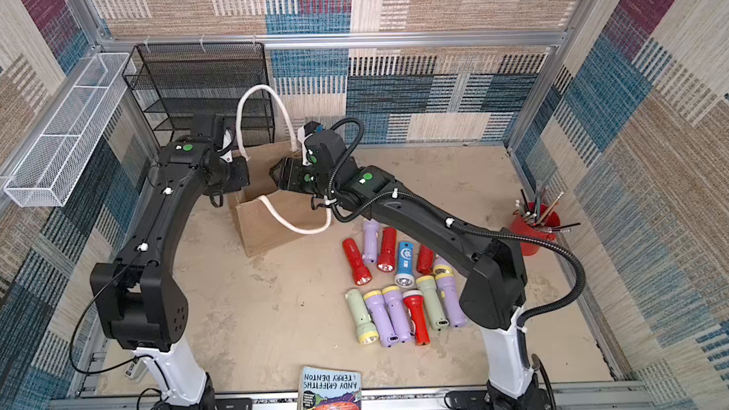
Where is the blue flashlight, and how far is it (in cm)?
(405, 278), 90.7 cm
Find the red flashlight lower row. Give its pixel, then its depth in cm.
(413, 299), 87.2 cm
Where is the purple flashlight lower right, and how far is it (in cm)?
(393, 296), 87.8 cm
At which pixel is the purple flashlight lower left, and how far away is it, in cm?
(375, 300), 87.3 cm
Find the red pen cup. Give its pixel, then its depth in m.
(553, 218), 0.927 m
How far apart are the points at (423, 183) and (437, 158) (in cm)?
12.2
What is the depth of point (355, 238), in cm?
101.5
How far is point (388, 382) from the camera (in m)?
0.795
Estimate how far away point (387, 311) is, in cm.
86.4
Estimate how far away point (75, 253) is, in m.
0.864
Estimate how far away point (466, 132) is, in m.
1.248
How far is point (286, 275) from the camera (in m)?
0.951
